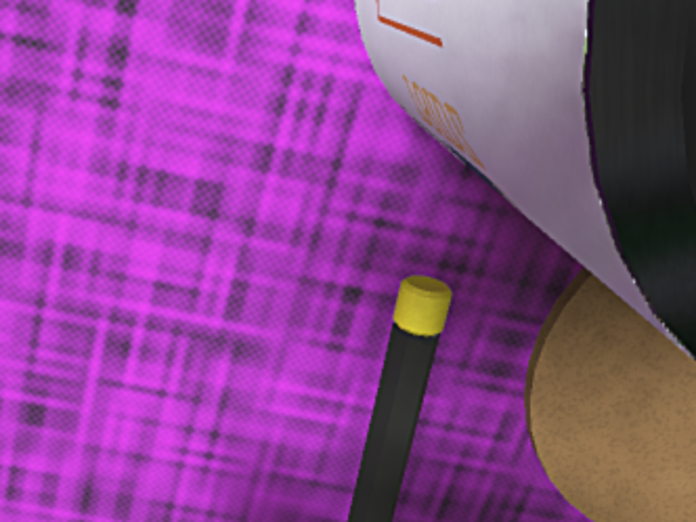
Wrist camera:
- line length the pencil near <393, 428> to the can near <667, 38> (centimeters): 13.7
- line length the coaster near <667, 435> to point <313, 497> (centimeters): 8.5
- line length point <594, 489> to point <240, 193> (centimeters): 11.3
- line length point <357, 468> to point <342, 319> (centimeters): 4.1
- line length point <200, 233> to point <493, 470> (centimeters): 9.4
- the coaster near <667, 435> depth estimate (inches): 7.8
